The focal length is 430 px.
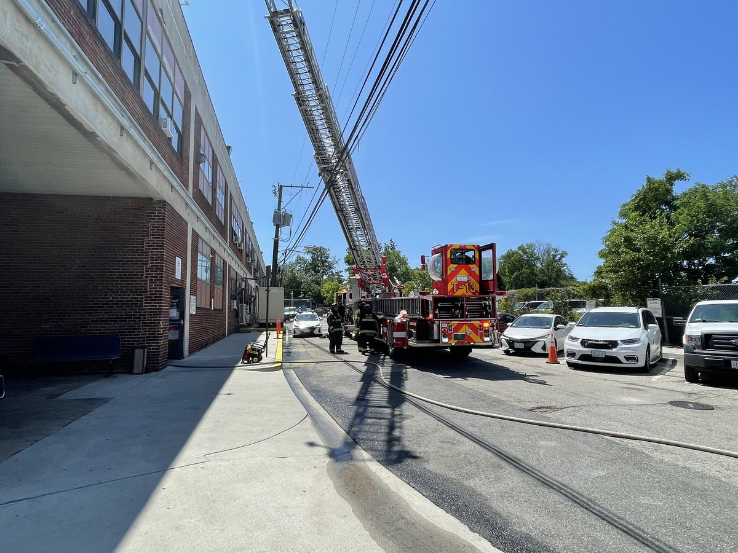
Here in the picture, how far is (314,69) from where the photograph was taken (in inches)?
523

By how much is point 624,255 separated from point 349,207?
11.1 metres

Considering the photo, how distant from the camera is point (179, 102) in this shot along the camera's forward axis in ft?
39.5

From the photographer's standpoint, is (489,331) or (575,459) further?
(489,331)

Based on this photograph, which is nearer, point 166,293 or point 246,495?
point 246,495

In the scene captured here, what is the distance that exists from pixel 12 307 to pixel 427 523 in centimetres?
996

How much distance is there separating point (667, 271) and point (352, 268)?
12.9 m

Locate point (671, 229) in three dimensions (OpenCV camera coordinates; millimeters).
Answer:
(12275, -1907, 17500)

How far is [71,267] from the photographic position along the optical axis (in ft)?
30.8

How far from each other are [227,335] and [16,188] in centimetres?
1379

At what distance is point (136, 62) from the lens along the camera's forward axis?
8.76 metres

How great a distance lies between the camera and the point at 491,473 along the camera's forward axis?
13.5ft

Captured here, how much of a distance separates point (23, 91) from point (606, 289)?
20144 millimetres

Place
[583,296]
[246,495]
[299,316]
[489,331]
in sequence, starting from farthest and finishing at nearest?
[299,316] → [583,296] → [489,331] → [246,495]

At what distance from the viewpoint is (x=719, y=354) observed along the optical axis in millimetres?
8102

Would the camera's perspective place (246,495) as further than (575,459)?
No

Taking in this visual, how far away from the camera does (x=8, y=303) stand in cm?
909

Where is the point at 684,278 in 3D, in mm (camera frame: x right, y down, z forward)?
(12876, 63, 17641)

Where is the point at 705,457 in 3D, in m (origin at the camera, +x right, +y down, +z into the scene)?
(3.48, 1.87, 4.46)

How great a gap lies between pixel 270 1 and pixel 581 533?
43.2ft

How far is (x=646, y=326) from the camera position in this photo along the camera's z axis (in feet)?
36.7

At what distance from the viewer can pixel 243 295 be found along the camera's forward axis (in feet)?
98.8

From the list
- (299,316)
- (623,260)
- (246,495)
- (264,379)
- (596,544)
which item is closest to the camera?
(596,544)
